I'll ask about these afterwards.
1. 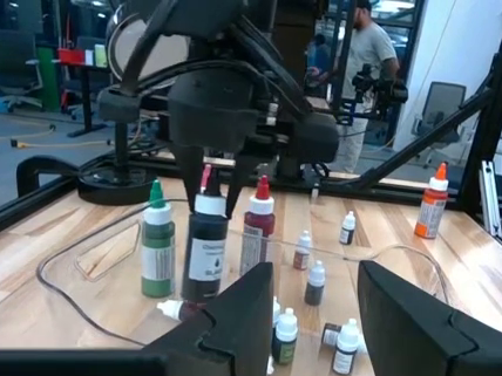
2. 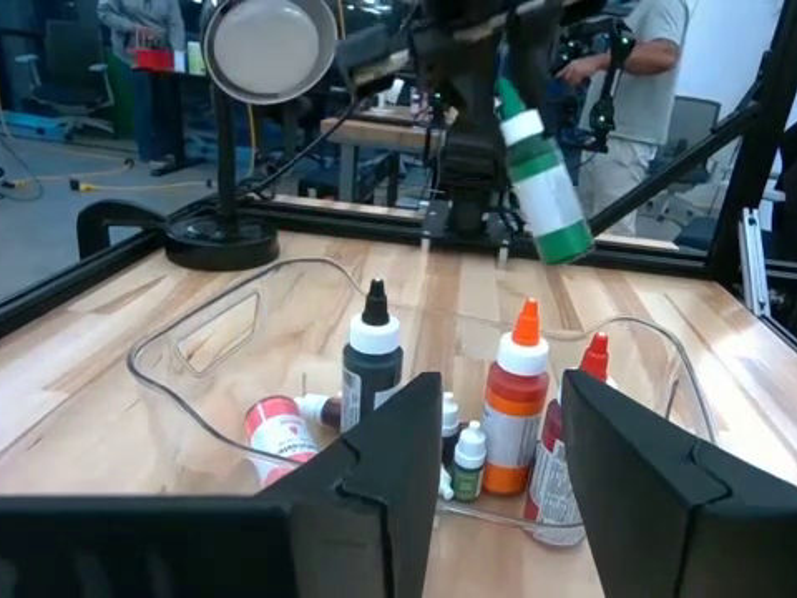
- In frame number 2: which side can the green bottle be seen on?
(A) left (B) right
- (B) right
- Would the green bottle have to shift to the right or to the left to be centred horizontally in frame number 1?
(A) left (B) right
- (B) right
